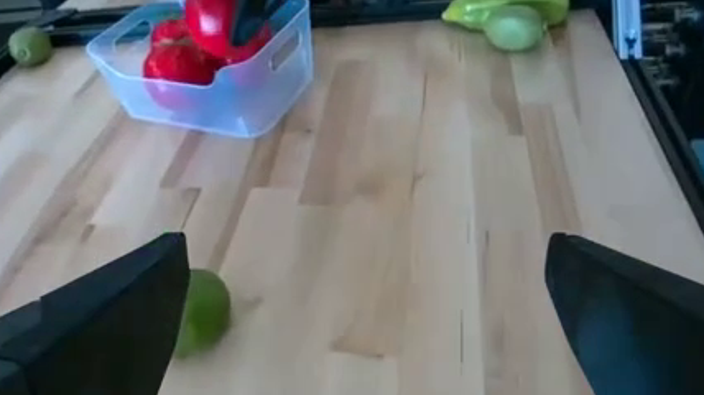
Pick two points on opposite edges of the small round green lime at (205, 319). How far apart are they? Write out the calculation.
True span ~ 4.7 cm
Endpoints: (199, 352), (215, 273)
Span in the image = sqrt((215 - 199)**2 + (352 - 273)**2) = 81 px
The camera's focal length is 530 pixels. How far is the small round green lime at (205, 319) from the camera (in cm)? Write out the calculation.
Distance from the camera = focal length * true span / span in the image = 530 * 4.7 / 81 = 30.8 cm
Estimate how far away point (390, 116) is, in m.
0.490
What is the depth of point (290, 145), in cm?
47.9
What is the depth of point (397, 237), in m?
0.377
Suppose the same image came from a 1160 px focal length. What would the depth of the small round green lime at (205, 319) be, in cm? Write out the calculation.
Distance from the camera = focal length * true span / span in the image = 1160 * 4.7 / 81 = 67.3 cm
